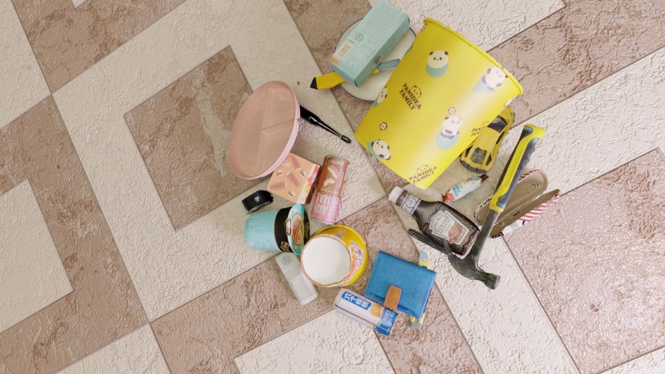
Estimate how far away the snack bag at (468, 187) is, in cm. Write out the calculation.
Endpoints: (442, 200), (487, 175)
Real size ≈ 10.7 cm
Size in the image = √((487 - 442)² + (200 - 175)²) = 51 px
Focal length ≈ 480 px
Distance = focal length · real size / size in the image = 480 · 10.7 / 51 = 100.7 cm
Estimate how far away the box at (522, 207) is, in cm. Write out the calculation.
Endpoints: (478, 223), (547, 176)
Real size ≈ 16.5 cm
Size in the image = √((547 - 478)² + (223 - 176)²) = 83 px
Distance = focal length · real size / size in the image = 480 · 16.5 / 83 = 95.4 cm
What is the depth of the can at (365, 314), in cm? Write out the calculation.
Endpoints: (336, 296), (393, 324)
Real size ≈ 13.5 cm
Size in the image = √((393 - 336)² + (324 - 296)²) = 64 px
Distance = focal length · real size / size in the image = 480 · 13.5 / 64 = 101.2 cm
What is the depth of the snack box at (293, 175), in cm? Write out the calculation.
Endpoints: (303, 157), (285, 199)
Real size ≈ 9.9 cm
Size in the image = √((303 - 285)² + (199 - 157)²) = 46 px
Distance = focal length · real size / size in the image = 480 · 9.9 / 46 = 103.3 cm
